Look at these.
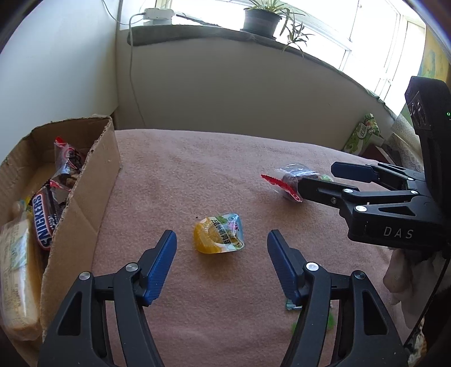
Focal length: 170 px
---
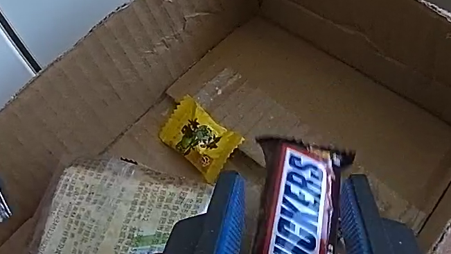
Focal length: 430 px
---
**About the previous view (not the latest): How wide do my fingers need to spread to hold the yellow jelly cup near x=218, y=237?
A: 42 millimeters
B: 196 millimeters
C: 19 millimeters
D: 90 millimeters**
A

